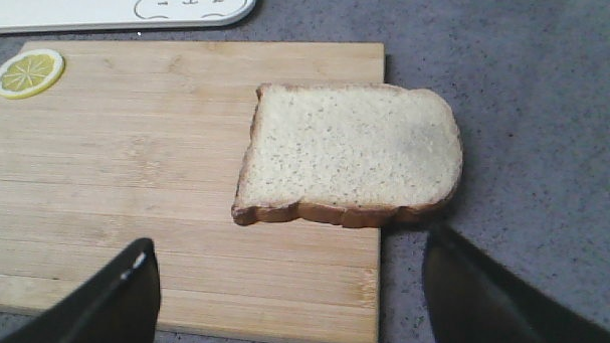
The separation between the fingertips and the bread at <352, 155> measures 0.202 m.
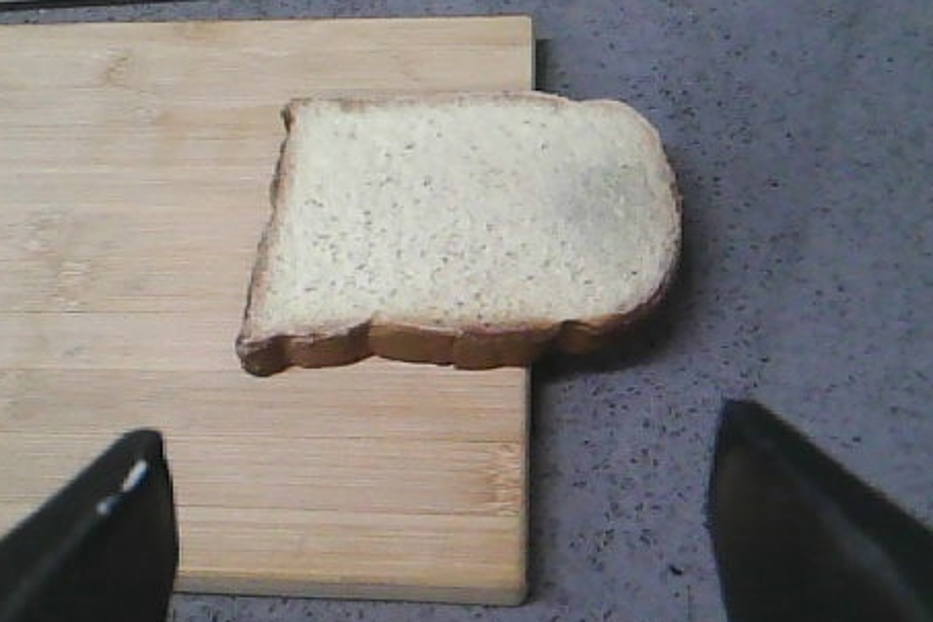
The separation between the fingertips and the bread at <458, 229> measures 0.215 m.
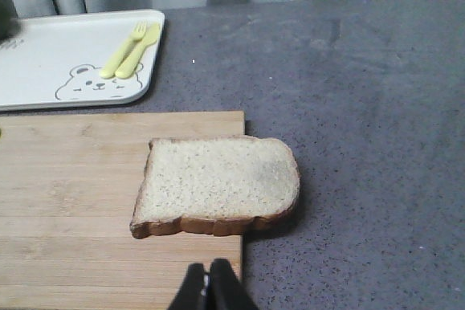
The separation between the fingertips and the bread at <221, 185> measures 0.221 m.
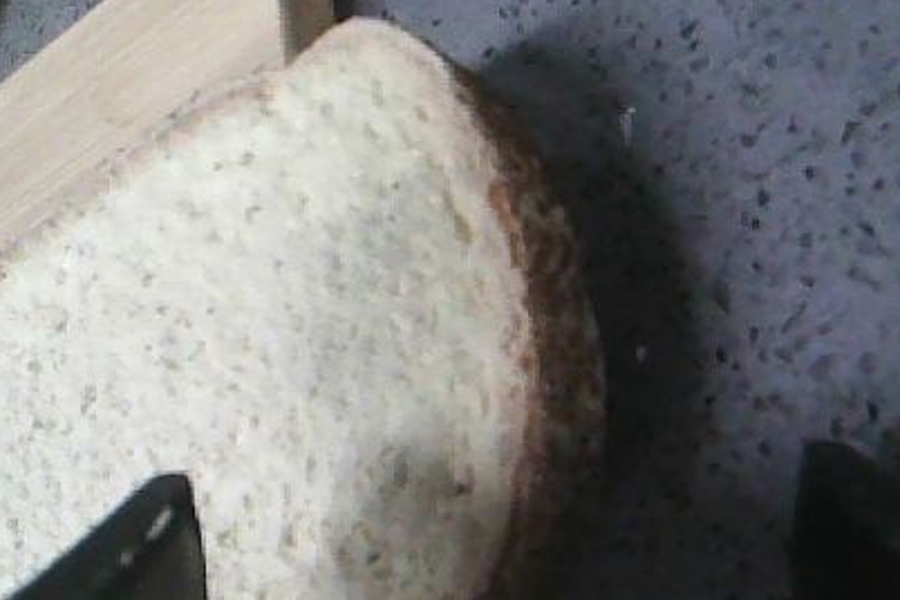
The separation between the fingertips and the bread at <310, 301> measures 0.052 m.
